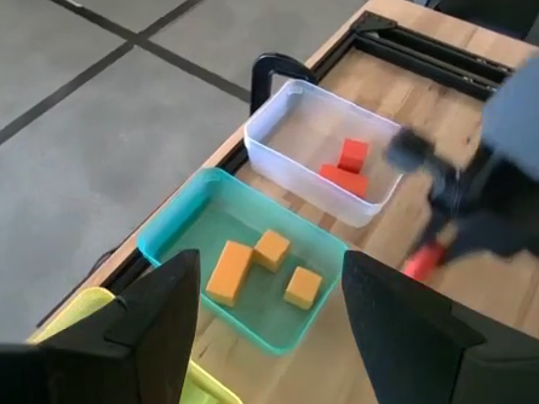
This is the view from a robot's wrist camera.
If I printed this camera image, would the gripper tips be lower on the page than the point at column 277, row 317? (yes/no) no
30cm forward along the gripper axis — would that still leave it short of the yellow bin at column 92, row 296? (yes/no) no
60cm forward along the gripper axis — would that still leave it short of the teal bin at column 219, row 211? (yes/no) no
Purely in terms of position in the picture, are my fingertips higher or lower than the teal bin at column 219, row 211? lower
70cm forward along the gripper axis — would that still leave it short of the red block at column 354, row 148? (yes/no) no
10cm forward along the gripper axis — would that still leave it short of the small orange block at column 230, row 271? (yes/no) yes
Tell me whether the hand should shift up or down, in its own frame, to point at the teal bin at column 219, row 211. down
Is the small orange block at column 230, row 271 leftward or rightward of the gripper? left
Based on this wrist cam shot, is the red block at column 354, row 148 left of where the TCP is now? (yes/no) no
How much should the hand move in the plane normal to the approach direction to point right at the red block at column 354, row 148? right by 13.0cm; down by 5.0cm
